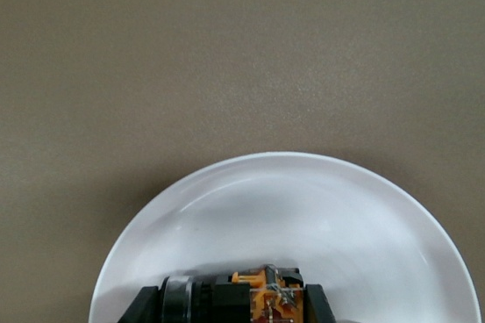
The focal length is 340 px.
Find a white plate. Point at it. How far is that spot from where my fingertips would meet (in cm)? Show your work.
Where the fingertips would meet: pixel (231, 298), depth ~ 16.4 cm
White plate: pixel (318, 213), depth ~ 17.0 cm
Forward = object depth - fingertip depth = 17.0 - 16.4 = 0.6 cm
Right of the fingertips ~ 4.3 cm
Down from the fingertips ~ -4.1 cm
Straight-line distance = sqrt(forward**2 + right**2 + down**2) = sqrt(0.6**2 + 4.3**2 + (-4.1)**2) = 6.0 cm
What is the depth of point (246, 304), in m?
0.148
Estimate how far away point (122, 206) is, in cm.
17.6
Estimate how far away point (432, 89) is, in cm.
16.8
